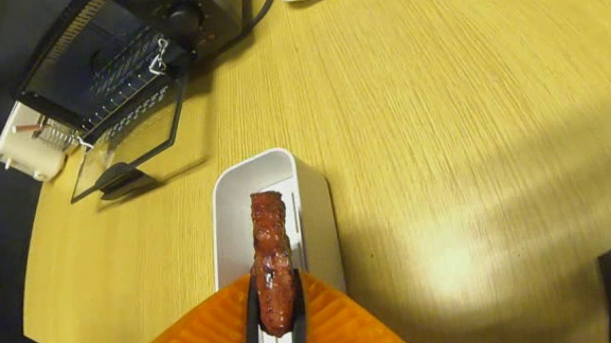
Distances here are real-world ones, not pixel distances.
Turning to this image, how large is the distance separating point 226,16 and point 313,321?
33.0 centimetres

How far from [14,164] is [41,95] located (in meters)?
0.320

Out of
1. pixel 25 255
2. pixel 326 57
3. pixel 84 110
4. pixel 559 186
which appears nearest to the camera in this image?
pixel 559 186

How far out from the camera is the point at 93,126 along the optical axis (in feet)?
1.353

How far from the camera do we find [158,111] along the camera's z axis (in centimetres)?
36.7

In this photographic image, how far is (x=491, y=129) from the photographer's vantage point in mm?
178

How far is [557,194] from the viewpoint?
0.472ft

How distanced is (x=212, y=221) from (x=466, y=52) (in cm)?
25.1

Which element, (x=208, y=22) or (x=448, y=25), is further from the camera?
(x=208, y=22)

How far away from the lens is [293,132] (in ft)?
0.875

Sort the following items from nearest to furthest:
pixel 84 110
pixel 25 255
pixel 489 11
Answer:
pixel 489 11 → pixel 84 110 → pixel 25 255

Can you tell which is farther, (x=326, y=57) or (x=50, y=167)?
(x=50, y=167)

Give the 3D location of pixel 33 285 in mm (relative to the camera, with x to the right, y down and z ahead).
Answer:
(-577, 310, 527)

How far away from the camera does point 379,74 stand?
239 mm

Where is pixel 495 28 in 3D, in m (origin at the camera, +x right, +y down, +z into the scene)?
(0.139, -0.109, 0.194)

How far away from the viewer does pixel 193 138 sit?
34.6cm

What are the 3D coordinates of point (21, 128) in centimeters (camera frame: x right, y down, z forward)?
(-57.1, -8.1, 50.6)

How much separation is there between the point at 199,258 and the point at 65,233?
391mm

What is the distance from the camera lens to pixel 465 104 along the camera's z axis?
19.3 cm

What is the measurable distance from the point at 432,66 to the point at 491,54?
0.045m

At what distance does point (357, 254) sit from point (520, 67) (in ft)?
0.554

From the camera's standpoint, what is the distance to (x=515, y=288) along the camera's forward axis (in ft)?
0.462

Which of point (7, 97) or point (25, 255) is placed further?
point (25, 255)
